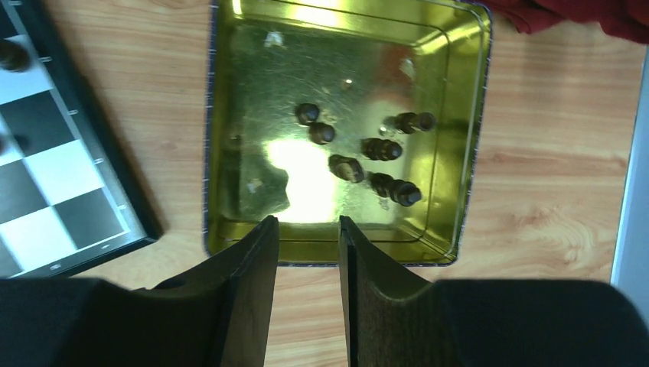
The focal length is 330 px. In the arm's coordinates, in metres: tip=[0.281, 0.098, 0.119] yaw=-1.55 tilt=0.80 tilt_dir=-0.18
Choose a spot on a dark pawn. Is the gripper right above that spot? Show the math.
Dark pawn: pixel (399, 190)
Spot straight below the gripper: (286, 196)
Error right in the image ~ 0.068 m
Error up in the image ~ 0.008 m
Image right, in the arm's axes = (cos(yaw), sin(yaw)) = (cos(-1.55), sin(-1.55)) = (0.021, -1.000)
Image up, in the arm's axes = (-sin(yaw), cos(yaw)) = (1.000, 0.021)
Move = error right * image right + error up * image up = 0.068 * (0.021, -1.000) + 0.008 * (1.000, 0.021) = (0.009, -0.068) m
Goal = tip + move = (0.281, 0.098) + (0.009, -0.068) = (0.290, 0.030) m
Length of the move = sqrt(0.009**2 + (-0.068)**2) = 0.069 m
Lined up (within 0.02 m)? 0.069 >= 0.02, so no
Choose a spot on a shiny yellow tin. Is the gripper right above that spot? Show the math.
Shiny yellow tin: pixel (377, 59)
Spot straight below the gripper: (286, 196)
Error right in the image ~ 0.067 m
Error up in the image ~ 0.101 m
Image right, in the arm's axes = (cos(yaw), sin(yaw)) = (cos(-1.55), sin(-1.55)) = (0.021, -1.000)
Image up, in the arm's axes = (-sin(yaw), cos(yaw)) = (1.000, 0.021)
Move = error right * image right + error up * image up = 0.067 * (0.021, -1.000) + 0.101 * (1.000, 0.021) = (0.102, -0.065) m
Goal = tip + move = (0.281, 0.098) + (0.102, -0.065) = (0.383, 0.033) m
Length of the move = sqrt(0.102**2 + (-0.065)**2) = 0.121 m
Lined up (within 0.02 m)? 0.121 >= 0.02, so no
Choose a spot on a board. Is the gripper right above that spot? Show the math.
Board: pixel (77, 218)
Spot straight below the gripper: (286, 196)
Error right in the image ~ -0.133 m
Error up in the image ~ -0.009 m
Image right, in the arm's axes = (cos(yaw), sin(yaw)) = (cos(-1.55), sin(-1.55)) = (0.021, -1.000)
Image up, in the arm's axes = (-sin(yaw), cos(yaw)) = (1.000, 0.021)
Move = error right * image right + error up * image up = -0.133 * (0.021, -1.000) + (-0.009) * (1.000, 0.021) = (-0.012, 0.133) m
Goal = tip + move = (0.281, 0.098) + (-0.012, 0.133) = (0.269, 0.231) m
Length of the move = sqrt((-0.012)**2 + 0.133**2) = 0.134 m
Lined up (within 0.02 m)? 0.134 >= 0.02, so no
